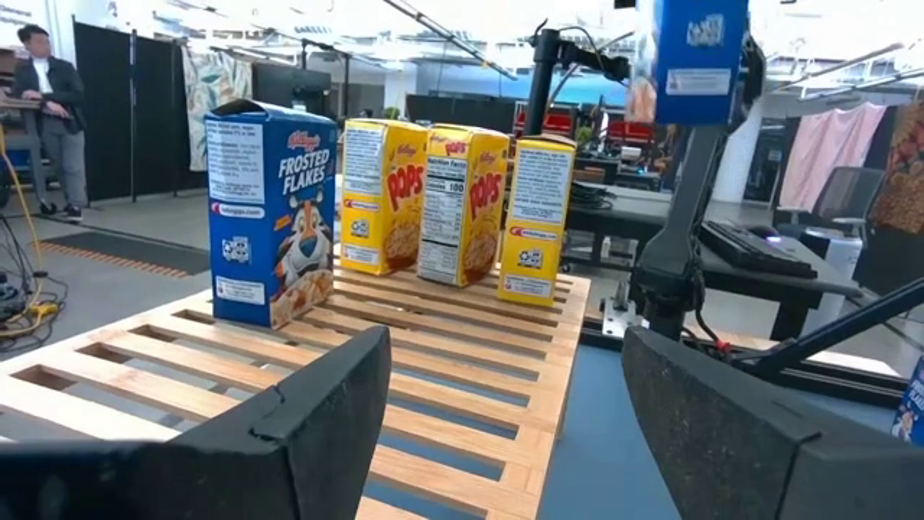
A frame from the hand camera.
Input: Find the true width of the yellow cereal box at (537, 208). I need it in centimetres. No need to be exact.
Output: 4 centimetres, roughly.
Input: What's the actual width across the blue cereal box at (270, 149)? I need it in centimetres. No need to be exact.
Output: About 8 centimetres, judging by the image.
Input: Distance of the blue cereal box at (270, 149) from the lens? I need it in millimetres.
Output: The camera is 246 millimetres from the blue cereal box at (270, 149).
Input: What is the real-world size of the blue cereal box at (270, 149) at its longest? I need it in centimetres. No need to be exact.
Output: around 12 centimetres
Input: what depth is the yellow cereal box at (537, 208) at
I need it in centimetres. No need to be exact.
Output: Roughly 34 centimetres from the viewpoint.
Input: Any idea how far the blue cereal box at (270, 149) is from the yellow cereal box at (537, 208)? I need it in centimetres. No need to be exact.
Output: Roughly 18 centimetres.
